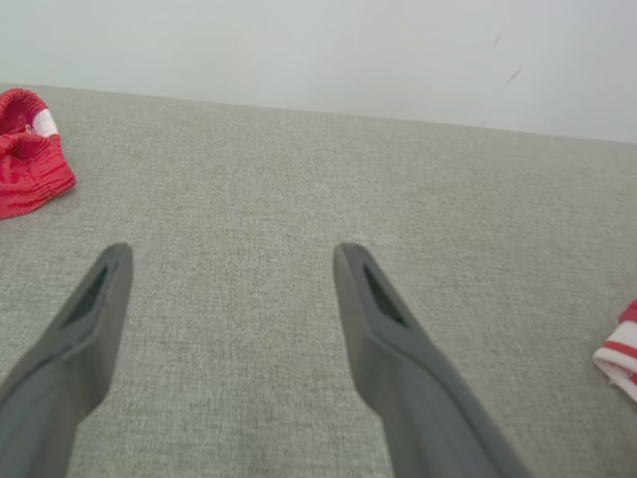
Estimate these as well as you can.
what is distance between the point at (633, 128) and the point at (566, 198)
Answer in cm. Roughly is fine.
38 centimetres.
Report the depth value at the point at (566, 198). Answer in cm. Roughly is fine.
31 centimetres.
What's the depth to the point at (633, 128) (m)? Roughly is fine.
0.62 metres.
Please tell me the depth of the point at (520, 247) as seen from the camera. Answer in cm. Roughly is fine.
26 centimetres.
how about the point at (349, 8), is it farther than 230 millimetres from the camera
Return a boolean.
True
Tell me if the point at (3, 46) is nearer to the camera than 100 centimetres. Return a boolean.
True
